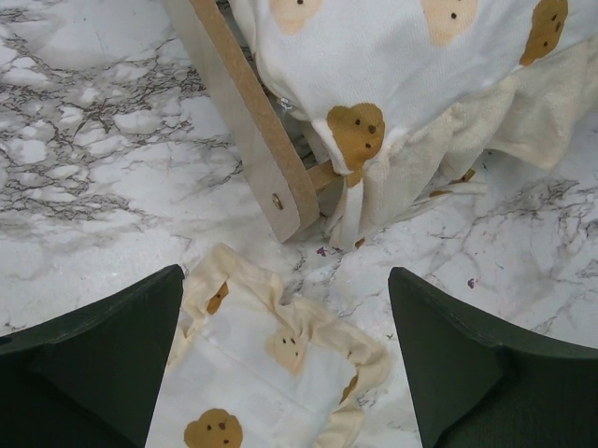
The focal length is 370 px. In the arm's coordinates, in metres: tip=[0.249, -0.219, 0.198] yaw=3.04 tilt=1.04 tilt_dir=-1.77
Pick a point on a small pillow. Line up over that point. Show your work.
Small pillow: pixel (264, 373)
Going straight down, the gripper lands at: (264, 280)
Offset right in the picture: about 0.001 m
Offset up in the picture: about -0.066 m
Picture right, in the arm's axes = (cos(yaw), sin(yaw)) = (cos(3.04), sin(3.04)) = (-0.995, 0.101)
Picture up, in the arm's axes = (-sin(yaw), cos(yaw)) = (-0.101, -0.995)
Move = offset right * picture right + offset up * picture up = 0.001 * (-0.995, 0.101) + (-0.066) * (-0.101, -0.995) = (0.006, 0.066) m
Goal = tip + move = (0.249, -0.219) + (0.006, 0.066) = (0.255, -0.153) m
Length of the move = sqrt(0.006^2 + 0.066^2) = 0.066 m
Lined up already (within 0.02 m)? 0.066 >= 0.02, so no
